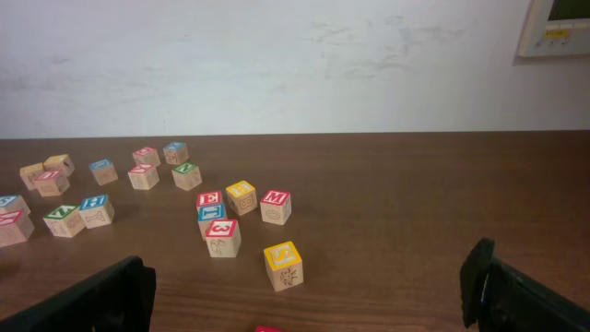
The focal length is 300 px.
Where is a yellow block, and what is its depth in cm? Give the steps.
Location: (281, 254)
Opposite edges: (267, 260), (297, 250)
Size in the image = √((297 − 267)² + (260 − 250)²) = 32 px
Physical size ≈ 3.1 cm
Depth = focal length × physical size ÷ size in the image = 300 × 3.1 ÷ 32 = 29.1 cm
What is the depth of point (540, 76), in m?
0.527
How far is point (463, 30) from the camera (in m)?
0.506
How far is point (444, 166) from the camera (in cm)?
48.4
